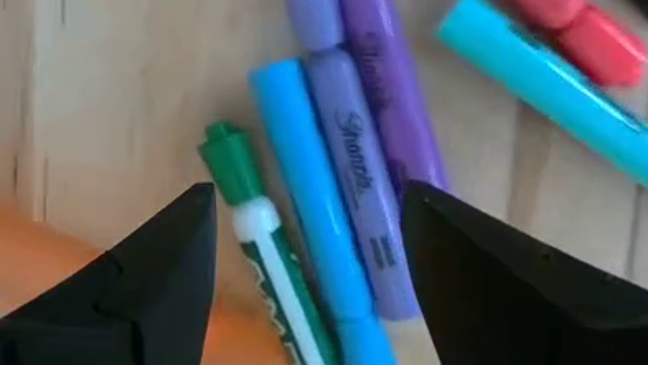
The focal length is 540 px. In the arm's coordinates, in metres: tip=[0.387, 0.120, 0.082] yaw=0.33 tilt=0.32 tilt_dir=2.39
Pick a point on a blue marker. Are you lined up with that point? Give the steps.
Blue marker: pixel (310, 222)
Where the gripper would land: (332, 158)
Gap right in the picture ≈ -0.007 m
Gap up in the picture ≈ -0.022 m
Picture right, in the arm's axes = (cos(yaw), sin(yaw)) = (cos(0.33), sin(0.33)) = (0.946, 0.324)
Picture up, in the arm's axes = (-sin(yaw), cos(yaw)) = (-0.324, 0.946)
Move = gap right · picture right + gap up · picture up = -0.007 · (0.946, 0.324) + (-0.022) · (-0.324, 0.946) = (0.001, -0.023) m
Target = tip + move = (0.387, 0.120) + (0.001, -0.023) = (0.388, 0.097) m
Distance to move = √(0.001² + (-0.023)²) = 0.023 m
Lined up (within 0.02 m)? 0.023 ≥ 0.02, so no
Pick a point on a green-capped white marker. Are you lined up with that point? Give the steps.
Green-capped white marker: pixel (269, 245)
Where the gripper would land: (332, 158)
Gap right in the picture ≈ -0.022 m
Gap up in the picture ≈ -0.030 m
Picture right, in the arm's axes = (cos(yaw), sin(yaw)) = (cos(0.33), sin(0.33)) = (0.946, 0.324)
Picture up, in the arm's axes = (-sin(yaw), cos(yaw)) = (-0.324, 0.946)
Move = gap right · picture right + gap up · picture up = -0.022 · (0.946, 0.324) + (-0.030) · (-0.324, 0.946) = (-0.011, -0.036) m
Target = tip + move = (0.387, 0.120) + (-0.011, -0.036) = (0.376, 0.084) m
Distance to move = √((-0.011)² + (-0.036)²) = 0.038 m
Lined up (within 0.02 m)? 0.038 ≥ 0.02, so no
